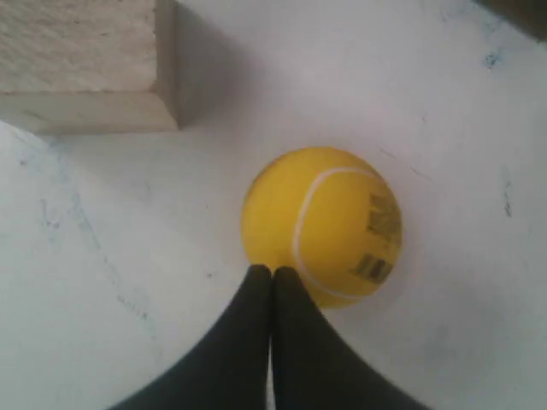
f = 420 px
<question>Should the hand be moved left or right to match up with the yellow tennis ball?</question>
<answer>right</answer>
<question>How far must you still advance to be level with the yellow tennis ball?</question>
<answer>roughly 0.017 m</answer>
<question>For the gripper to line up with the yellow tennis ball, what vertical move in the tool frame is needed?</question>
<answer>0.018 m up</answer>
